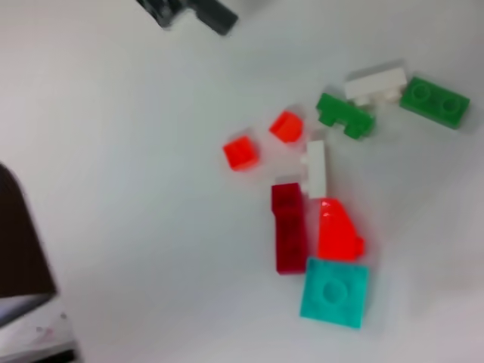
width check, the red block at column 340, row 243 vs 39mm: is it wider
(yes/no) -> No
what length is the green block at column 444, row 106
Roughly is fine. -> 30mm
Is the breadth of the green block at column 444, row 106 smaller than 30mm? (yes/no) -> Yes
